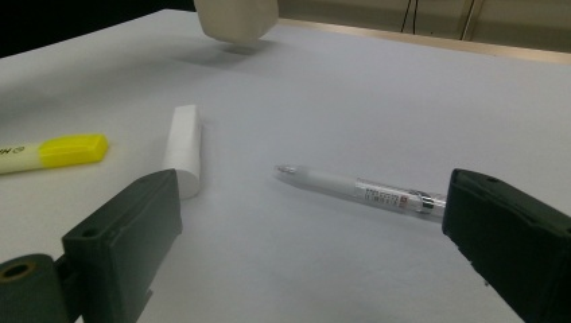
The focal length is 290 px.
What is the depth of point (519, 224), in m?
0.065
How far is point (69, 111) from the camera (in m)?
0.289
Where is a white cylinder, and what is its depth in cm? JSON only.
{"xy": [183, 144], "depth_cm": 19.3}
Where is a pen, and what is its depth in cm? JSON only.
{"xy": [423, 205], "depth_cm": 16.2}
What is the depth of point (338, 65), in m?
0.328
